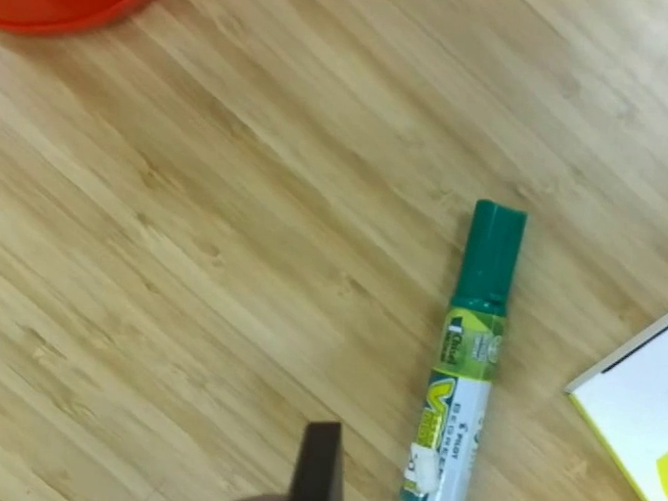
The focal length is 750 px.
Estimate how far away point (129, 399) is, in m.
0.259
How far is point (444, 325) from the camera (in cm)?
24.6
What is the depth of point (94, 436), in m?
0.260
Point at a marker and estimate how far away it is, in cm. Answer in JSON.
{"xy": [464, 381], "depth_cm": 24.1}
